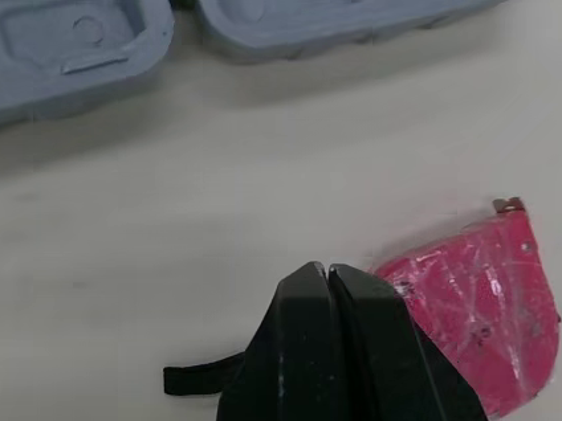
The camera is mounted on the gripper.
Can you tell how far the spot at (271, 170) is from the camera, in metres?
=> Somewhere near 0.154 metres.
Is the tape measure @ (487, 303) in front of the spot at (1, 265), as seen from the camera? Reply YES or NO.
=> NO
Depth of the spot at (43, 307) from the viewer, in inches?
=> It's about 5.2 inches away.
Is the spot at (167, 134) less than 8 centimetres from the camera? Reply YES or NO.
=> NO
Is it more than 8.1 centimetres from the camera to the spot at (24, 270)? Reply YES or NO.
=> YES
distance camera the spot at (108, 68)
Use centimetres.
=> 12.4 centimetres from the camera.
